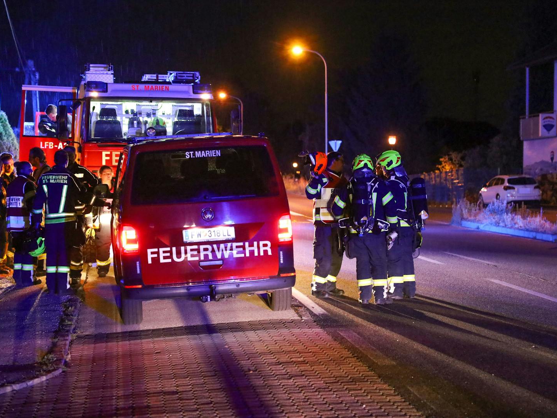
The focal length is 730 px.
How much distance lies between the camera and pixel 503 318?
26.6 ft

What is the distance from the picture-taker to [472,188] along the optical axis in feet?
121

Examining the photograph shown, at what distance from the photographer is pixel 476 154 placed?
1794 inches

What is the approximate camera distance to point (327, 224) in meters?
9.26

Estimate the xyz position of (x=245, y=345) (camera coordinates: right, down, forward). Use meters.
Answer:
(-0.31, 1.30, 6.96)

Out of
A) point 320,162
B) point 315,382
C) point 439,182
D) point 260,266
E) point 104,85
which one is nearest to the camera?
point 315,382

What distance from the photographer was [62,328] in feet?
25.4

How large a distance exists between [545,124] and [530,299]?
2397cm

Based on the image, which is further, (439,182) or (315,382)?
(439,182)

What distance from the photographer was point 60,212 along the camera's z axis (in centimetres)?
966

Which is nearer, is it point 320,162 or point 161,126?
point 320,162

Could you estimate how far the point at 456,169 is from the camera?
123ft

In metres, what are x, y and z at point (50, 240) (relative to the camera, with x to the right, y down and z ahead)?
(-3.02, 0.41, 9.63)

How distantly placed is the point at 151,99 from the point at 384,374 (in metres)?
9.18

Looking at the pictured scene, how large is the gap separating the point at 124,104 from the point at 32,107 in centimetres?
510

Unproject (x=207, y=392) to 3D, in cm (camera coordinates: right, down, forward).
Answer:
(-54, 140, 553)

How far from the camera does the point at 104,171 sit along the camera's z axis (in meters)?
11.4

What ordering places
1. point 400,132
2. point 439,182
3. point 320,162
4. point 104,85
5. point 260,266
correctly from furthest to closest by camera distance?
point 400,132, point 439,182, point 104,85, point 320,162, point 260,266

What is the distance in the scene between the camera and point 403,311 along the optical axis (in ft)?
27.7

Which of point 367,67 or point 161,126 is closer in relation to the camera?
point 161,126

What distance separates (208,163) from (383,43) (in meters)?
50.8

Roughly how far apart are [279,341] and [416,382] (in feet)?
5.75

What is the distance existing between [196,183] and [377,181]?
8.02 ft
